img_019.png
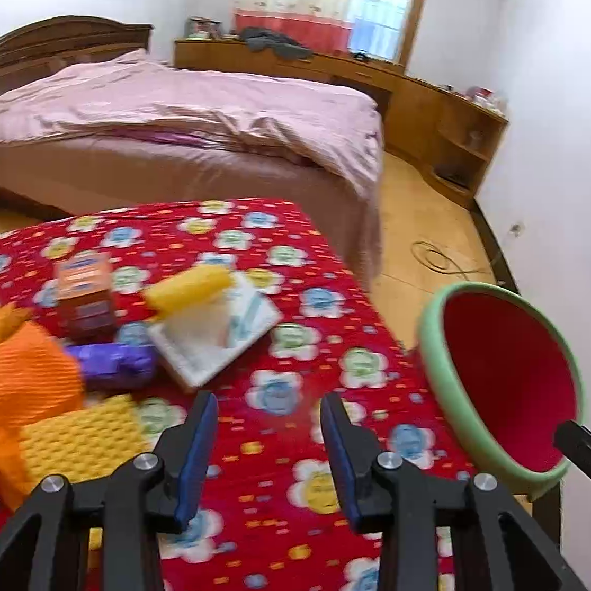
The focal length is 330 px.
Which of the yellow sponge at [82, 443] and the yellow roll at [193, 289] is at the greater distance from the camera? the yellow roll
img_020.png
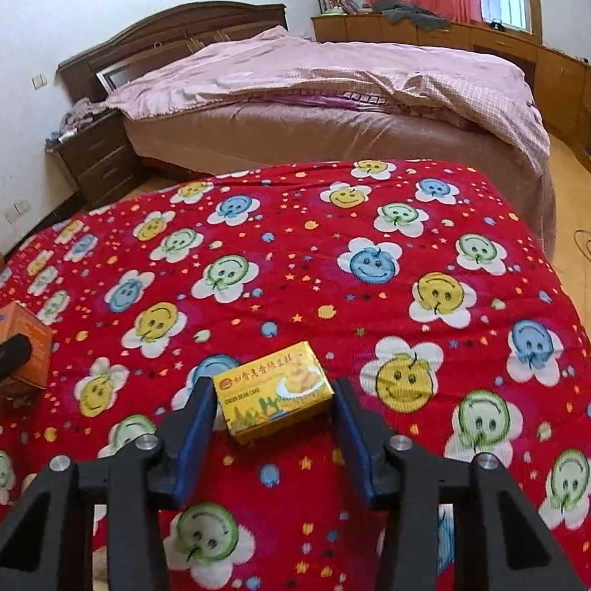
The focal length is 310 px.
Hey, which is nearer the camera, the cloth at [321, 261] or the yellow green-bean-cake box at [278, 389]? the yellow green-bean-cake box
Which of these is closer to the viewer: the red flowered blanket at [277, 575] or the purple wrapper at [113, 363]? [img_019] the red flowered blanket
